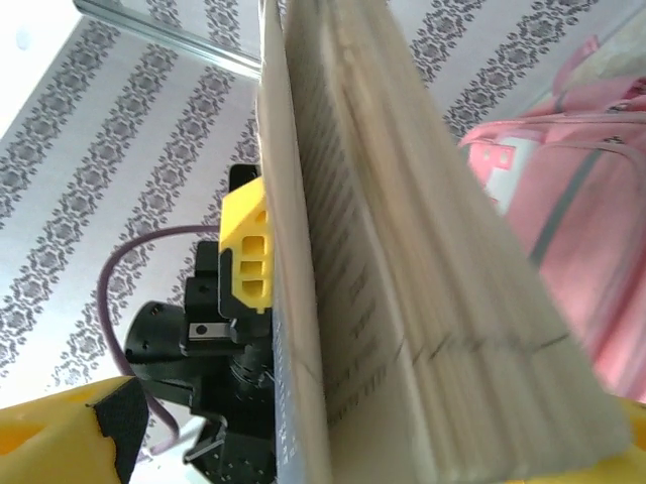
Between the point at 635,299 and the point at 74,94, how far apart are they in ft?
3.231

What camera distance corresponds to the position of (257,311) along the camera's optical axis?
0.625ft

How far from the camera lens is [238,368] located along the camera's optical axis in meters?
0.258

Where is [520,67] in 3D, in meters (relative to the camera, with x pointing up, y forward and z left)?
(0.307, 0.674, -0.338)

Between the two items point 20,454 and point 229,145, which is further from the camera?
point 229,145

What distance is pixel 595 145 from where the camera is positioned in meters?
0.308

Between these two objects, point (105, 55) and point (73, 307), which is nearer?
point (73, 307)

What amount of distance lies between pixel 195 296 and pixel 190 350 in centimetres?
2.9

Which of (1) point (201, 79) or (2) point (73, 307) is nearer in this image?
(2) point (73, 307)

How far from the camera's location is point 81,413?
0.237 feet

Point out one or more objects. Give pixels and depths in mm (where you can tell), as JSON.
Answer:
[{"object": "pink student bag", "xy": [585, 232], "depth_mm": 290}, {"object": "thick book", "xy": [404, 303]}, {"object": "purple cable", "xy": [103, 285]}]

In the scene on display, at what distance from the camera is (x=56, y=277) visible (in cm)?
74.0

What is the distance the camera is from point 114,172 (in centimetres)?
80.0

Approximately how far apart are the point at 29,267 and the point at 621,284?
886 mm

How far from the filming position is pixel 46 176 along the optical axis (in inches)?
30.60

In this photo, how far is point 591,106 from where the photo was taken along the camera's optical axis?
396 mm

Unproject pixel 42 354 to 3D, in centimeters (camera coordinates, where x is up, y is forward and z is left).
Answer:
(-19.6, 71.0, 50.7)

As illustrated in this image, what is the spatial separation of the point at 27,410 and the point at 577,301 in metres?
0.319
